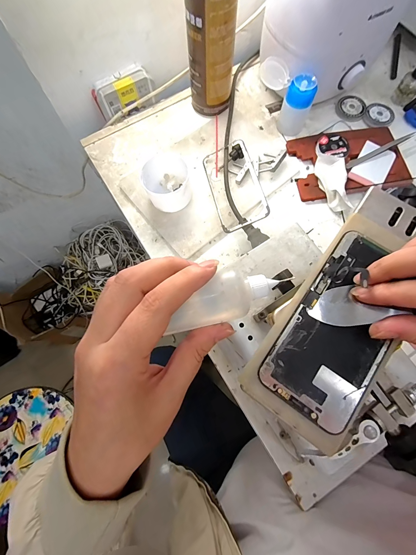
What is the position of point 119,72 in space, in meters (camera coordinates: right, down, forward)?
(-0.137, -0.315, 0.400)

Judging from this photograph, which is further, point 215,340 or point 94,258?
point 94,258

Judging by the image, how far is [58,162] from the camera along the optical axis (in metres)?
0.645

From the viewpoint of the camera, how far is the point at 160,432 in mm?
163

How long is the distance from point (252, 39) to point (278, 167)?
256 millimetres

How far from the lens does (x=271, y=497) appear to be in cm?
31.1

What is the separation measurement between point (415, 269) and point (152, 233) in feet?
1.021

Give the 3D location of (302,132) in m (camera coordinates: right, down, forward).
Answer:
(0.157, -0.240, 0.431)

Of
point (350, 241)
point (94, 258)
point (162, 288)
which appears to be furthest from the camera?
point (94, 258)

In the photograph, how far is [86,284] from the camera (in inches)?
33.17

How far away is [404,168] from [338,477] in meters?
0.436

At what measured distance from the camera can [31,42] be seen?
32.3 cm

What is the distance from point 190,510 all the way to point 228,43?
1.989ft

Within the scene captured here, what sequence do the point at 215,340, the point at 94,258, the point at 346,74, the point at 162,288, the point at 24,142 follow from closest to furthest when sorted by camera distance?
the point at 162,288 < the point at 215,340 < the point at 346,74 < the point at 24,142 < the point at 94,258

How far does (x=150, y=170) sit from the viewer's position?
14.89 inches

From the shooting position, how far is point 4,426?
603 millimetres

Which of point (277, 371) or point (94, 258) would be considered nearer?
point (277, 371)

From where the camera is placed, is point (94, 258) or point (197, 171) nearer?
point (197, 171)

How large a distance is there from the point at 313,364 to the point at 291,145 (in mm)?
360

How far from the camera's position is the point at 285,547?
24.0cm

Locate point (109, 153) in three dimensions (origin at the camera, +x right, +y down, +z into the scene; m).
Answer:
(-0.160, -0.201, 0.421)

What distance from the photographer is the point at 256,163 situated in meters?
0.396

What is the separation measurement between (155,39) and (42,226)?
634mm
